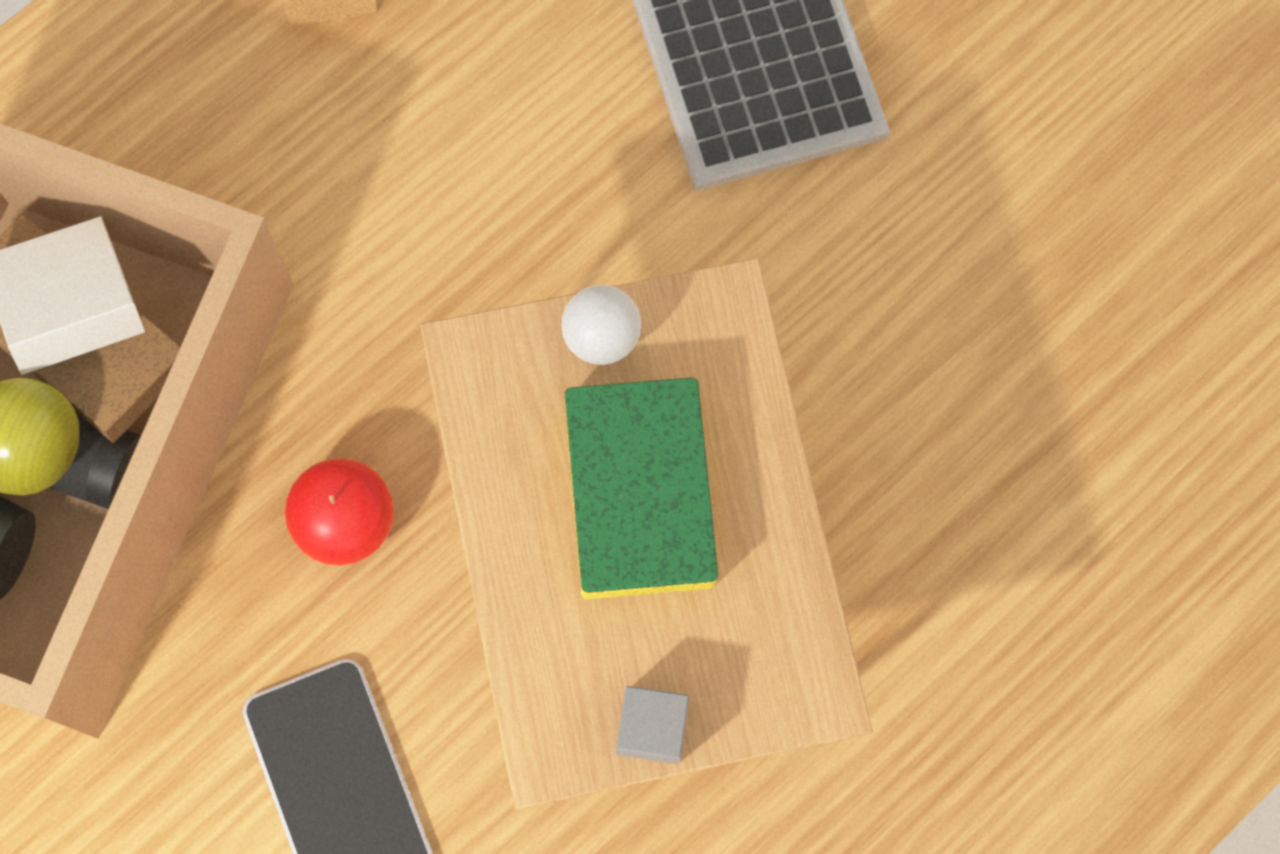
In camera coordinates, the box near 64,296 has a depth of 111.4 cm.
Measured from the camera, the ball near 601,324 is 103.6 cm away.
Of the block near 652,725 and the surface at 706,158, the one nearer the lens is the block near 652,725.
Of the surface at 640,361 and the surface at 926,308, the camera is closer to the surface at 640,361.
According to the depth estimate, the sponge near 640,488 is 103.1 cm from the camera.
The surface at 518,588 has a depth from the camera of 104.2 cm.
